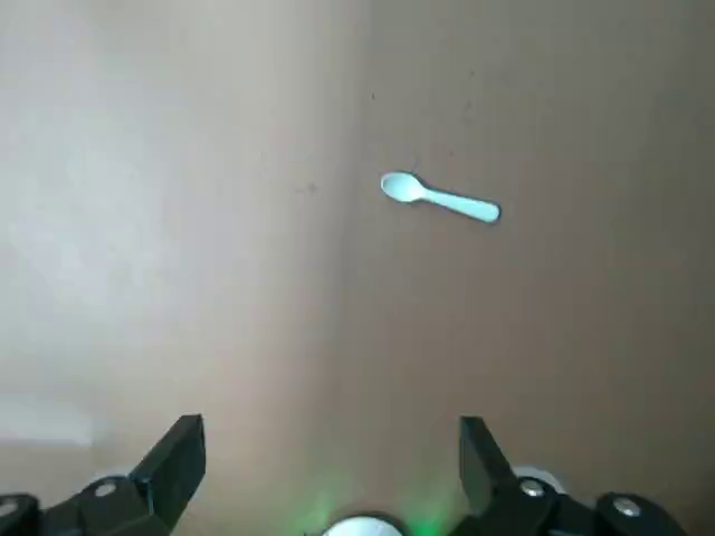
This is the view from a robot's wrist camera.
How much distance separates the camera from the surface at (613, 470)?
Approx. 66.1 centimeters

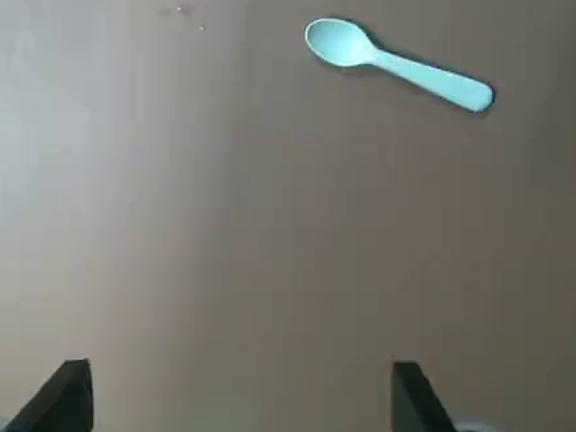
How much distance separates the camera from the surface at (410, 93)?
Approx. 41.1 centimeters

